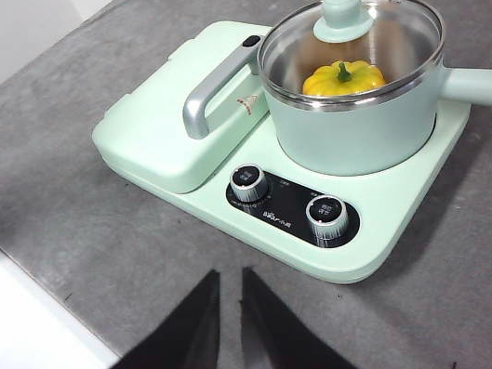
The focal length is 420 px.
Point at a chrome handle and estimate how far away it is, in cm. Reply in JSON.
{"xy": [243, 56], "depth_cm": 43.5}
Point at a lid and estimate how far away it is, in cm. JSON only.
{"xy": [390, 30], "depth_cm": 38.5}
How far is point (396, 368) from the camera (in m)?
0.324
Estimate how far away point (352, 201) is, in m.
0.369
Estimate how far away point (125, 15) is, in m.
0.896
